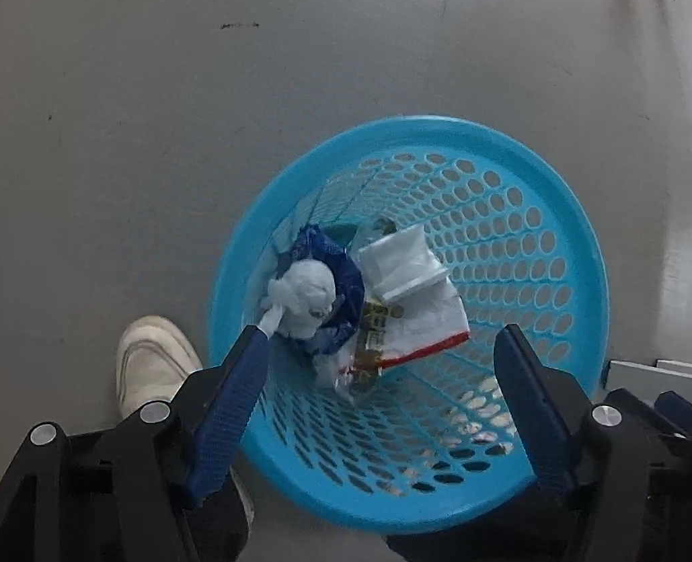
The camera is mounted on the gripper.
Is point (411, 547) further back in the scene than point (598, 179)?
No.
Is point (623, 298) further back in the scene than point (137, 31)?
Yes.
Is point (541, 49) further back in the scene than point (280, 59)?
Yes.
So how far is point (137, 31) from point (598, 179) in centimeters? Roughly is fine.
69 cm.
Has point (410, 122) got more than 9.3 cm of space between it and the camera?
Yes.
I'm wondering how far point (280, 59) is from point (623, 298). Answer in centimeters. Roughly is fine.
62 cm.
